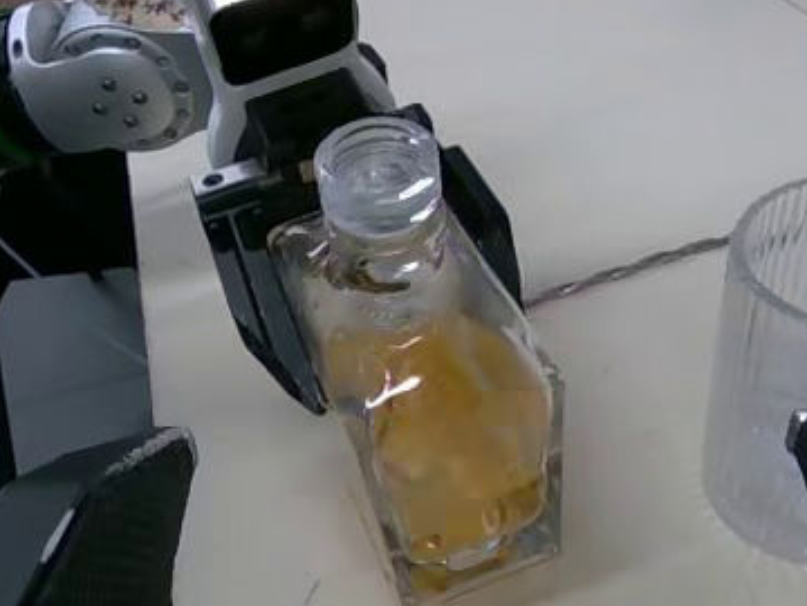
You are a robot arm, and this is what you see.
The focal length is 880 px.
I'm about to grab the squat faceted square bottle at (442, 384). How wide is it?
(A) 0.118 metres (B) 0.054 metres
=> B
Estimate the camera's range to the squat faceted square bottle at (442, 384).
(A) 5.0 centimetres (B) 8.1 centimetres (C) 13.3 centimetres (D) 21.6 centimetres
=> D
